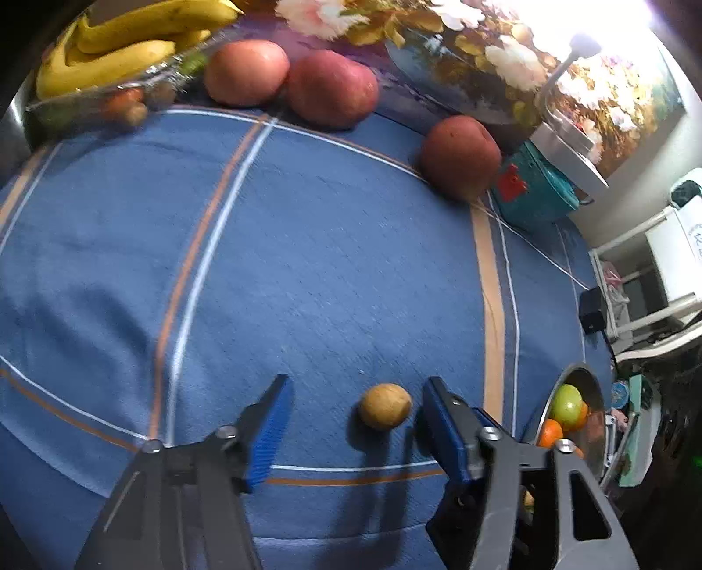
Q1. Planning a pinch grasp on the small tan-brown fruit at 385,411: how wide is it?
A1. 2.6 cm

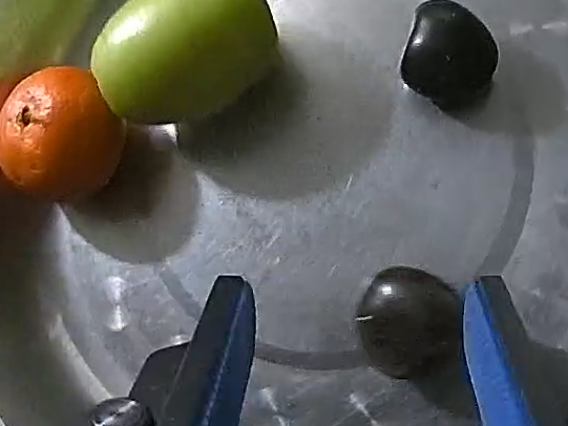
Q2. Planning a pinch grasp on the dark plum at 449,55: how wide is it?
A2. 2.5 cm

